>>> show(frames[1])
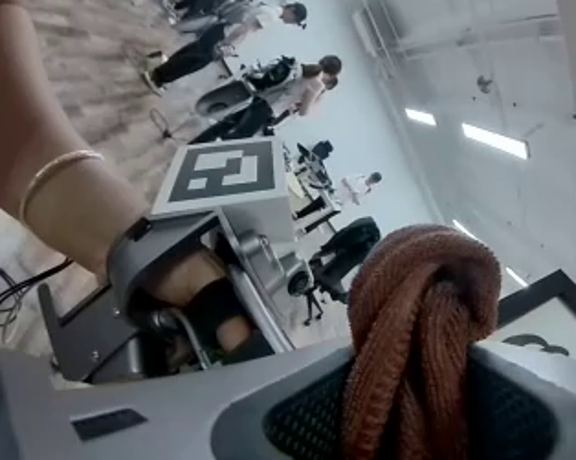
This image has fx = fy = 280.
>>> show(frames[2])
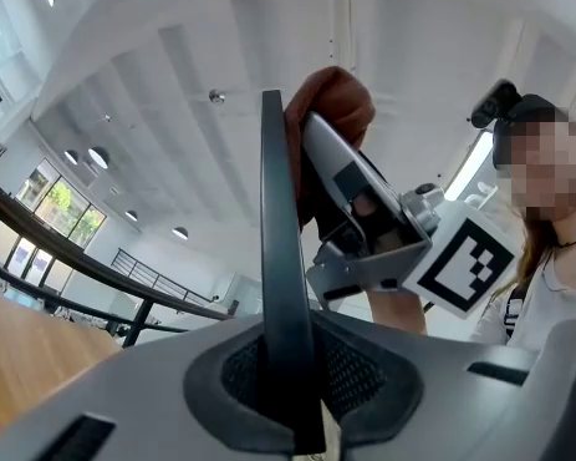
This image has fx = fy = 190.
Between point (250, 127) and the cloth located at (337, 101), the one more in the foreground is the cloth located at (337, 101).
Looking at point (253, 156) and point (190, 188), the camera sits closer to point (253, 156).
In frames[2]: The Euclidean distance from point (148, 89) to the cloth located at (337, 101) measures 4.55 meters.
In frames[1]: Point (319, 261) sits 2.85 meters from the camera.
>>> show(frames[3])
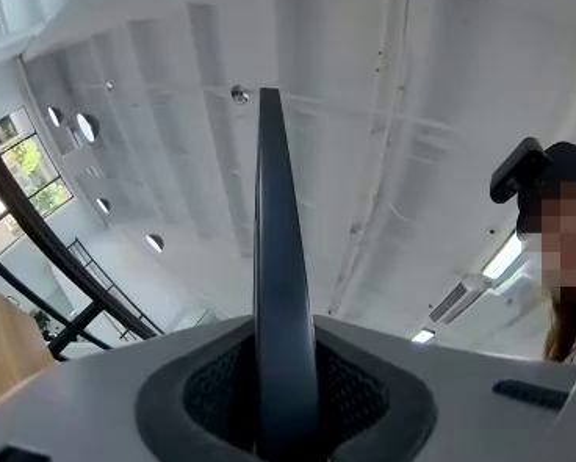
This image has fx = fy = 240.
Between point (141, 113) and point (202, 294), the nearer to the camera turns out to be point (141, 113).
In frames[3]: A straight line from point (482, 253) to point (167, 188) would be 6.10 meters long.
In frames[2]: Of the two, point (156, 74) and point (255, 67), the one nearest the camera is point (255, 67).
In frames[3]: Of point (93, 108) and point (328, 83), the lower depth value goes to point (328, 83).
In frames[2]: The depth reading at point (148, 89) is 2.60 meters.
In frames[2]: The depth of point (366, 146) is 2.40 meters.
